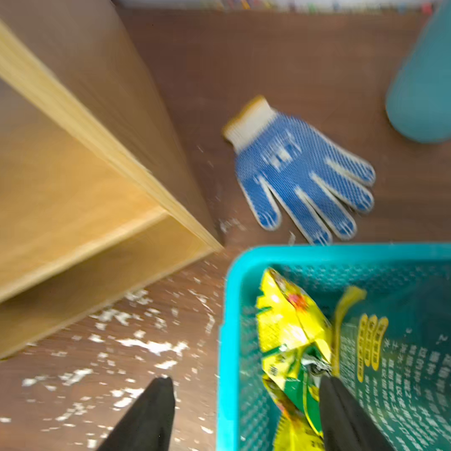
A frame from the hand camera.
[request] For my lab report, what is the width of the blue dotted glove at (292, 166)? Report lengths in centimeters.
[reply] Approximately 14.1 centimeters
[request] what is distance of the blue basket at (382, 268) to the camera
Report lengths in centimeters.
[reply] Approximately 25.1 centimeters
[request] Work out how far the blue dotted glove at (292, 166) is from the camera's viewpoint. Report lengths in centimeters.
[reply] Approximately 37.2 centimeters
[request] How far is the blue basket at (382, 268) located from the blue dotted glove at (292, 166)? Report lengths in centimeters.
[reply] Approximately 17.5 centimeters
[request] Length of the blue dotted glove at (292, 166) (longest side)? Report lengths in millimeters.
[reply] Approximately 198 millimeters
